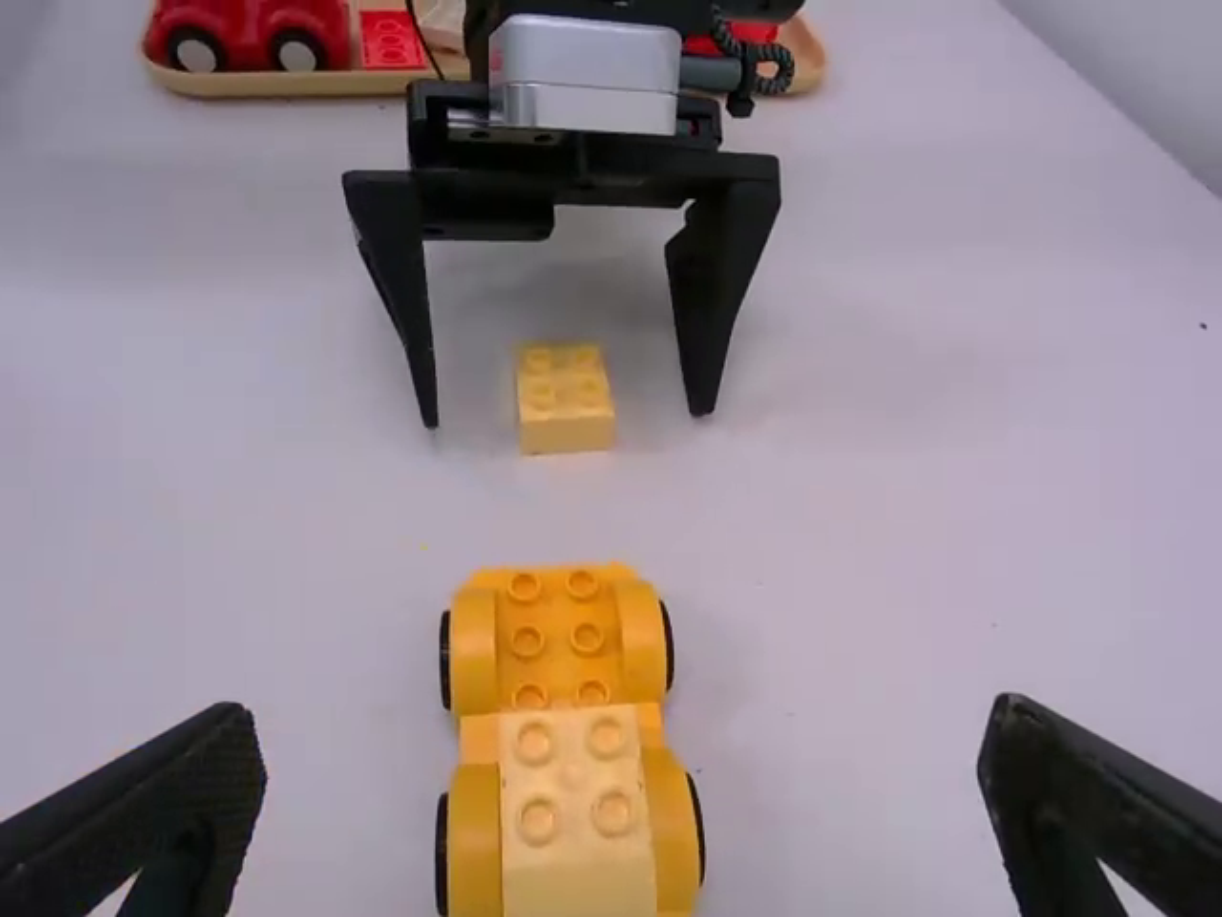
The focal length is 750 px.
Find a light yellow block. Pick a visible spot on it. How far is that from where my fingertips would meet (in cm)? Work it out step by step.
Where the fingertips would meet: at (618, 742), depth ≈ 9.5 cm
Light yellow block: at (566, 409), depth ≈ 25.3 cm
Ahead = object depth - fingertip depth = 25.3 - 9.5 = 15.8 cm
Right of the fingertips ≈ -1.7 cm
Down from the fingertips ≈ -5.4 cm
Distance = √(ahead² + right² + down²) = √(15.8² + (-1.7)² + (-5.4)²) = 16.8 cm
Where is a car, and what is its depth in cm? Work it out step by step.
Location: (197, 37)
Edge pixels: (146, 37), (350, 37)
Apparent size = 350 - 146 = 204 px
Actual size ≈ 9.5 cm
Distance from the camera = focal length × actual size / apparent size = 750 × 9.5 / 204 = 34.9 cm
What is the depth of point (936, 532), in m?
0.260
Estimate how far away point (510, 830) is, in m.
0.157
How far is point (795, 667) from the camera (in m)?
0.225
